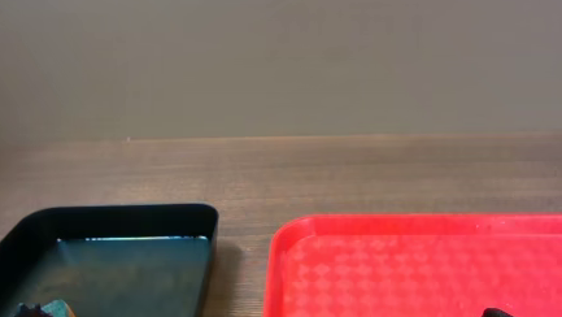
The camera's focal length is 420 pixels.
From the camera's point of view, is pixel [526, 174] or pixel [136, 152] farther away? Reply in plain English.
In terms of distance to the camera, between pixel [136, 152] and pixel [526, 174] the larger belongs to pixel [136, 152].
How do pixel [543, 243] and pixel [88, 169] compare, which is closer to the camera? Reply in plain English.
Looking at pixel [543, 243] and pixel [88, 169], what sits nearer the lens is pixel [543, 243].
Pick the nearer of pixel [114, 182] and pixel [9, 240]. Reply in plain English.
In the depth comparison of pixel [114, 182] and pixel [9, 240], the closer one is pixel [9, 240].
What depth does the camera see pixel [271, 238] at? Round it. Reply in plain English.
The image puts pixel [271, 238] at a depth of 38 centimetres.
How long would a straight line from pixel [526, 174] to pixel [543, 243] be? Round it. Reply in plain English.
Pixel [526, 174] and pixel [543, 243] sit about 14 centimetres from each other.
